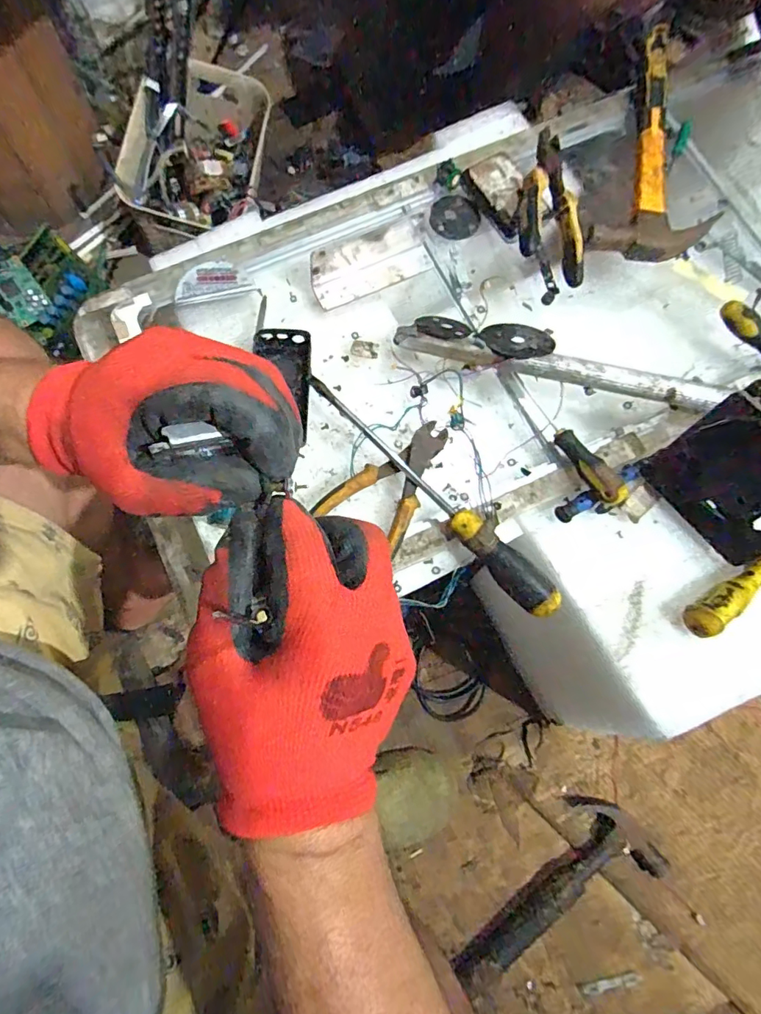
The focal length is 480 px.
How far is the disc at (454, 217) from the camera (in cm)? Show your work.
Edge pixels: (428, 219), (481, 219)
True size parallel to the image plane ≈ 6.0 cm
Apparent size = 481 − 428 = 53 px
Depth = focal length × true size ÷ apparent size = 480 × 6.0 ÷ 53 = 54.3 cm
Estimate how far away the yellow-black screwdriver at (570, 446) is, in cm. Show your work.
Edge pixels: (513, 396), (623, 505)
True size parallel to the image plane ≈ 15.3 cm
Apparent size = √((623 − 513)² + (505 − 396)²) = 155 px
Depth = focal length × true size ÷ apparent size = 480 × 15.3 ÷ 155 = 47.4 cm
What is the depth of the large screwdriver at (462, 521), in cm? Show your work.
Edge pixels: (315, 377), (553, 613)
True size parallel to the image plane ≈ 31.7 cm
Apparent size = √((553 − 315)² + (613 − 377)²) = 335 px
Depth = focal length × true size ÷ apparent size = 480 × 31.7 ÷ 335 = 45.4 cm
